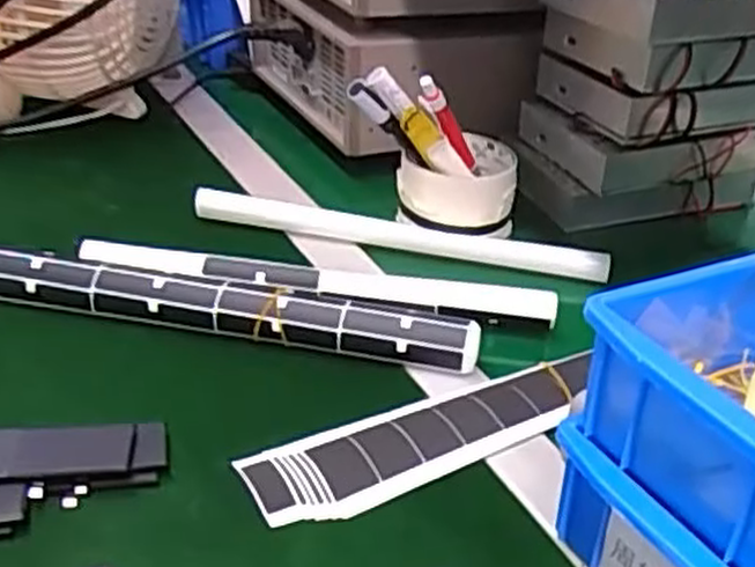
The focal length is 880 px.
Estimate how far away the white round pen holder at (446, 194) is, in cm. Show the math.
Endpoints: (396, 183), (517, 183)
Physical size ≈ 9.0 cm
Size in pixels = 517 - 396 = 121 px
Distance = focal length · physical size / size in pixels = 880 · 9.0 / 121 = 65.5 cm
